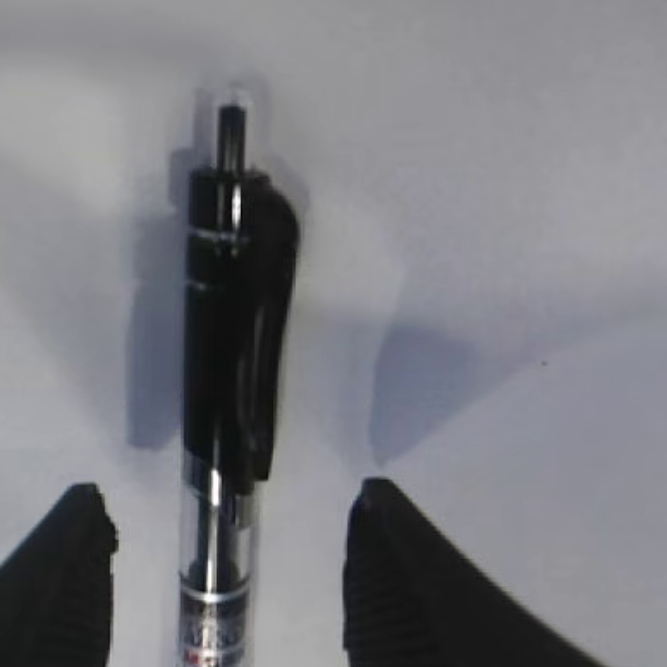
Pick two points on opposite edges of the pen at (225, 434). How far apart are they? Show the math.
Real size ≈ 1.4 cm
Edges: (182, 433), (273, 436)
Apparent size = √((273 - 182)² + (436 - 433)²) = 91 px
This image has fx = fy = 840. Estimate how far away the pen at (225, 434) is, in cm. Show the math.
Distance = focal length × real size / apparent size = 840 × 1.4 / 91 = 12.9 cm
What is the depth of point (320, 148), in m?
0.121
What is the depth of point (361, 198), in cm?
12.3
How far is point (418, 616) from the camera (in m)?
0.084
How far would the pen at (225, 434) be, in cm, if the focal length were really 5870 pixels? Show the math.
Distance = focal length × real size / apparent size = 5870 × 1.4 / 91 = 90.3 cm
